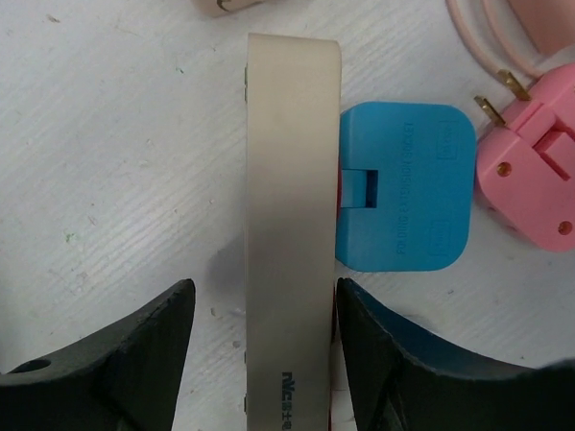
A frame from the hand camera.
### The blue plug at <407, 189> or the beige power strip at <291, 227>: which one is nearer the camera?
beige power strip

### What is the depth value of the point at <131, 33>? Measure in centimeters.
15.1

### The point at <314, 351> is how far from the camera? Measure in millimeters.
122

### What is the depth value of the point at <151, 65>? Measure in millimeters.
153

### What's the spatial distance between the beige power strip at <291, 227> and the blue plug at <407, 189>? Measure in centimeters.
5.4

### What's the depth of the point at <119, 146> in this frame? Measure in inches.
6.2

